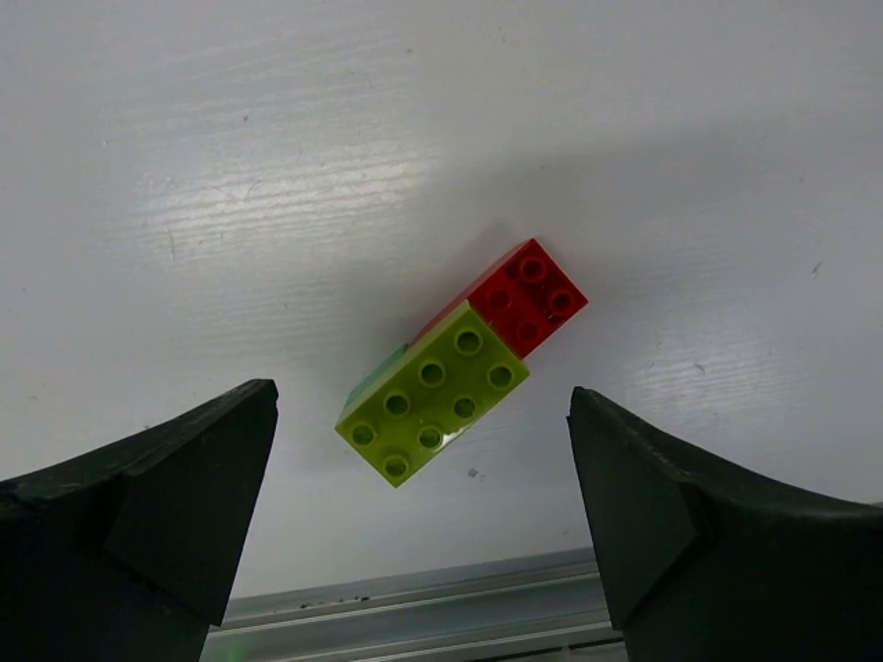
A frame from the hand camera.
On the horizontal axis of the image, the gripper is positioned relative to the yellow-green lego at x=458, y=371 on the left.
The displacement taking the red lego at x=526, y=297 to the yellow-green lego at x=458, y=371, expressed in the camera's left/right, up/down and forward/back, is 2.5 centimeters to the left, 2.6 centimeters down and 1.6 centimeters back.
